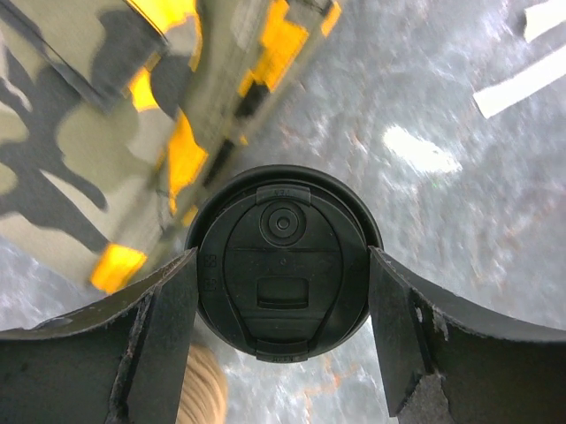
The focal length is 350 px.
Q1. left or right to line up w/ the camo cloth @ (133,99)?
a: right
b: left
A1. b

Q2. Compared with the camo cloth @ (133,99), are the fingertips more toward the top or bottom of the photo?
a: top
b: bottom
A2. b

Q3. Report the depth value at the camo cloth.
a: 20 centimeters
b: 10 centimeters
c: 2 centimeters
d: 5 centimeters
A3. a

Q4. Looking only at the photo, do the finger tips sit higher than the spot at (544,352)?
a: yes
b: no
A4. a

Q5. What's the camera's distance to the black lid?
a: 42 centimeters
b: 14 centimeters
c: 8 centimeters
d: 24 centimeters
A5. b

